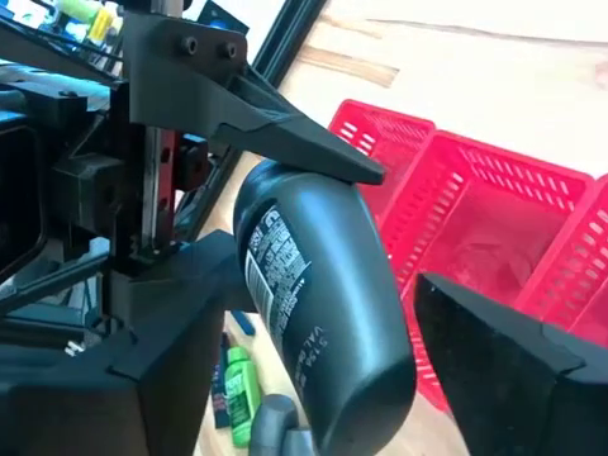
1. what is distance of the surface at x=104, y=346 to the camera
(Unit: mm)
67 mm
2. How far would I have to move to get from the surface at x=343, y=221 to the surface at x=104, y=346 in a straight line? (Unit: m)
0.061 m
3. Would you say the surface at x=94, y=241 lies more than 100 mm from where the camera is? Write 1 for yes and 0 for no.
1
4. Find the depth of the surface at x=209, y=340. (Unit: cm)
8.1 cm
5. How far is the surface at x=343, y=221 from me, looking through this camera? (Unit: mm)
105 mm
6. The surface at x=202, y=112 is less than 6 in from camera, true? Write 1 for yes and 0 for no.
1
